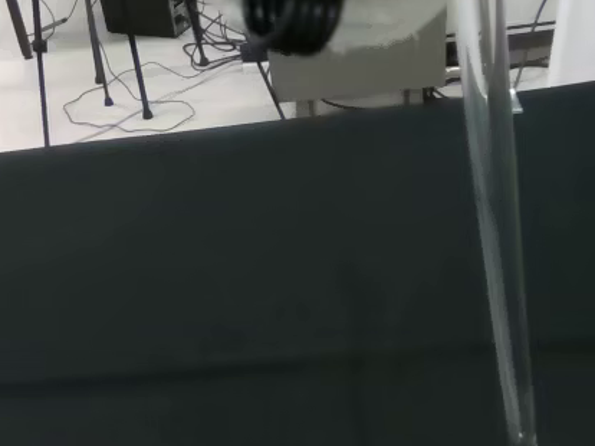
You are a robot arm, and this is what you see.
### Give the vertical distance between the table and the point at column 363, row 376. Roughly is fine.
Its height is 0 inches.

